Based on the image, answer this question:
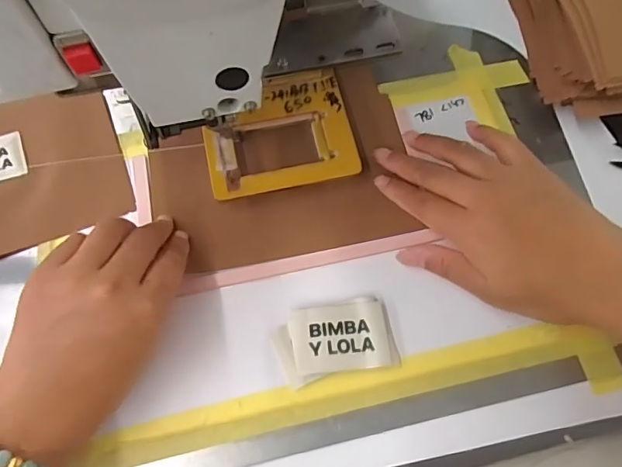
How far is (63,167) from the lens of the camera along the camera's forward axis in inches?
13.89

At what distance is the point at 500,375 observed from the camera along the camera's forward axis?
299 millimetres

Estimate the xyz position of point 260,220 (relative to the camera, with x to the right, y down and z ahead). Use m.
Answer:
(-0.036, -0.009, 0.339)

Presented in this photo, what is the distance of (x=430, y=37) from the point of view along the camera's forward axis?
0.41 meters

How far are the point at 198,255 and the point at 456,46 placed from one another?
277 millimetres

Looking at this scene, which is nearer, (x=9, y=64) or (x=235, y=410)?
(x=9, y=64)

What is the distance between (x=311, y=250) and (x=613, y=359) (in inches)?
8.03

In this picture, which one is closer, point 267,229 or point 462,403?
point 462,403

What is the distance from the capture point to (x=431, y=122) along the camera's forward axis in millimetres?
374

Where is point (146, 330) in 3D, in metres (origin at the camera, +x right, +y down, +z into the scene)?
(-0.088, 0.052, 0.254)

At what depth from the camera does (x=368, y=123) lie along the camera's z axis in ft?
1.22

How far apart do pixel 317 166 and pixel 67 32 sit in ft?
0.58

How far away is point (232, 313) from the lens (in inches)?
12.30

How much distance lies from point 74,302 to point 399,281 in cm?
19.5

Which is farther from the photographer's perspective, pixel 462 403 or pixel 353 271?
pixel 353 271

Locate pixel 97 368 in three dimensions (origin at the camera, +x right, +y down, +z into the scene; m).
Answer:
(-0.110, 0.069, 0.245)

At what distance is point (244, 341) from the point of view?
30.4 centimetres

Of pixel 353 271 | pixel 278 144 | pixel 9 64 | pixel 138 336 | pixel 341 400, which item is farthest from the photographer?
pixel 278 144

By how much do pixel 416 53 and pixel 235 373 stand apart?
0.978 feet

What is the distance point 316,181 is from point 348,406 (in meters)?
0.15

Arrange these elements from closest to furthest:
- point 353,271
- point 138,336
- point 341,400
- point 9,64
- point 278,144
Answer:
1. point 9,64
2. point 138,336
3. point 341,400
4. point 353,271
5. point 278,144

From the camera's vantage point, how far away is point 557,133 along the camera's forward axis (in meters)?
0.37

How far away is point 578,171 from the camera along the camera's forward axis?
356 millimetres
